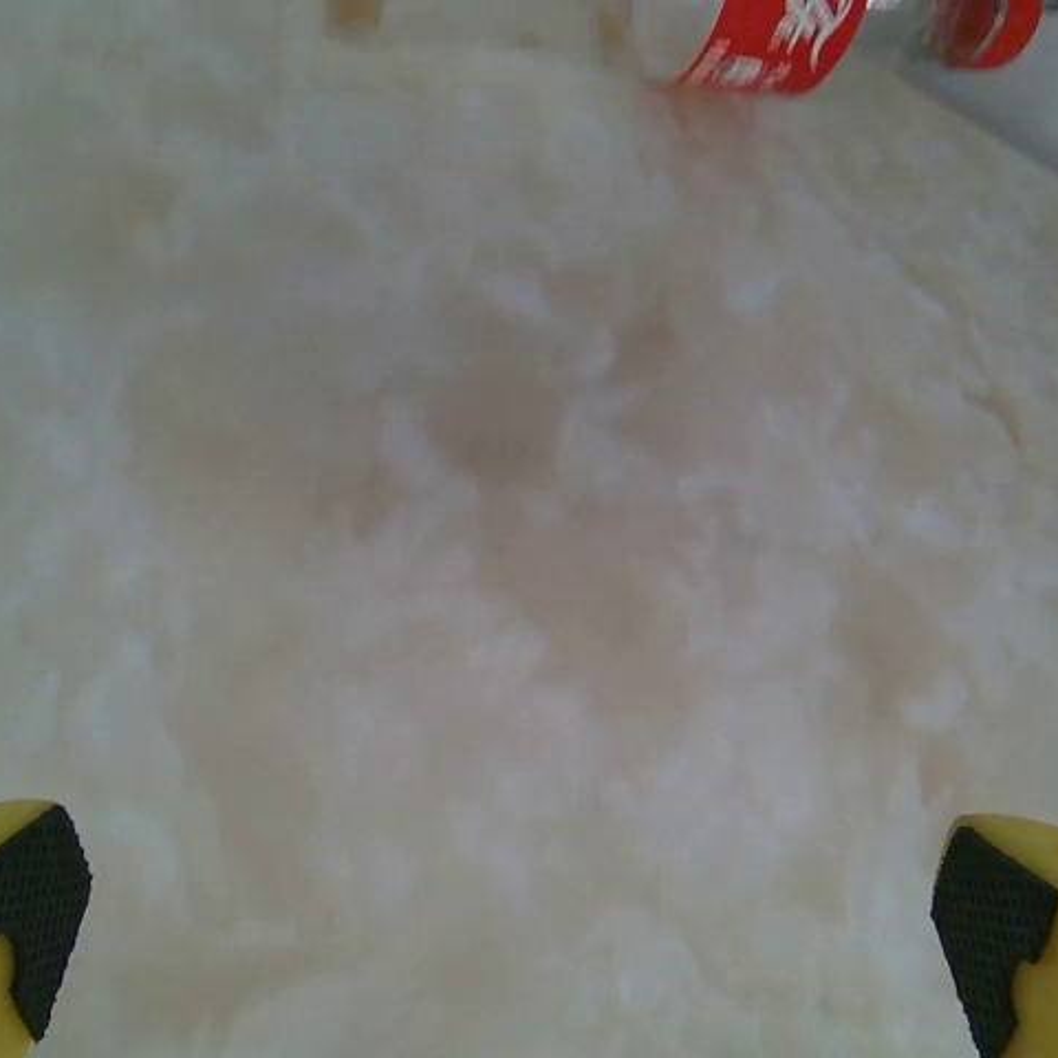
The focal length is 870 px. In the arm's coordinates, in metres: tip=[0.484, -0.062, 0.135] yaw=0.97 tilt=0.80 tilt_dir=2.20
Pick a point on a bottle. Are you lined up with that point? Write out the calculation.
Bottle: pixel (732, 45)
Spot straight below the gripper: (339, 817)
Error right in the image: about 0.091 m
Error up in the image: about 0.210 m
Image right, in the arm's axes = (cos(yaw), sin(yaw)) = (cos(0.97), sin(0.97)) = (0.565, 0.825)
Image up, in the arm's axes = (-sin(yaw), cos(yaw)) = (-0.825, 0.565)
Move = error right * image right + error up * image up = 0.091 * (0.565, 0.825) + 0.210 * (-0.825, 0.565) = (-0.122, 0.194) m
Target = tip + move = (0.484, -0.062) + (-0.122, 0.194) = (0.362, 0.132) m
Length of the move = sqrt((-0.122)^2 + 0.194^2) = 0.229 m
Lined up (within 0.02 m)? 0.229 >= 0.02, so no
